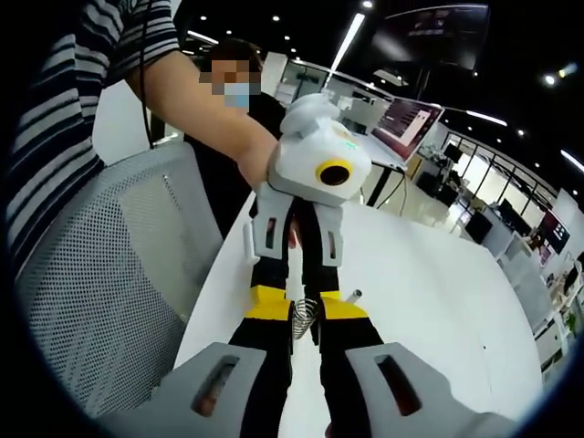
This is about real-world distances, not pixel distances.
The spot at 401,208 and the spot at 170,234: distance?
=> About 321.8cm, straight-line.
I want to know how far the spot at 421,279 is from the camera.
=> I'd estimate 36.8cm.
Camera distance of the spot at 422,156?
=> I'd say 412.3cm.
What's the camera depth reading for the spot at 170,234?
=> That's 20.5cm.
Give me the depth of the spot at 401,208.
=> About 284.9cm from the camera.
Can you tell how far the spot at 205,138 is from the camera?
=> That's 20.3cm.
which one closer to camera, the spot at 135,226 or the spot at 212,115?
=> It's the spot at 135,226.
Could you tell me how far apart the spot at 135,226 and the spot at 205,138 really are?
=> About 13.3cm.
